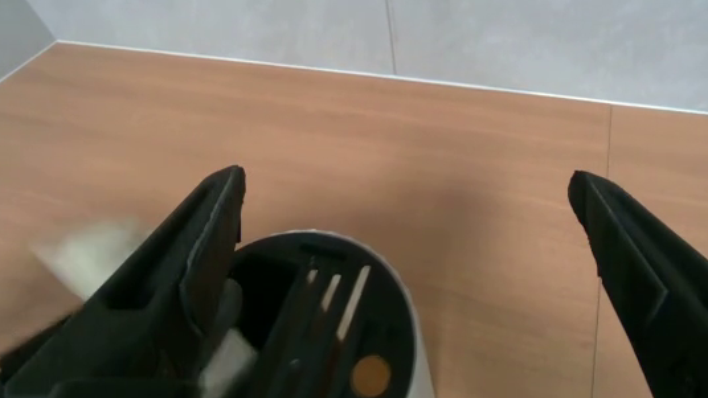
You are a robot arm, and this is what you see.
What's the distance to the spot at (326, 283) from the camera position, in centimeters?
Approx. 24.8 centimeters.
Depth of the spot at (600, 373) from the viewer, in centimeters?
Approx. 37.1 centimeters.
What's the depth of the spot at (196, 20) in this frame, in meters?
Approx. 0.771 meters.
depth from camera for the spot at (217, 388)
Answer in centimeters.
Approx. 21.2 centimeters.
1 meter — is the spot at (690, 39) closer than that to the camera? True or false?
True.
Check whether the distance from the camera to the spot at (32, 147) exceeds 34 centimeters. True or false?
True.
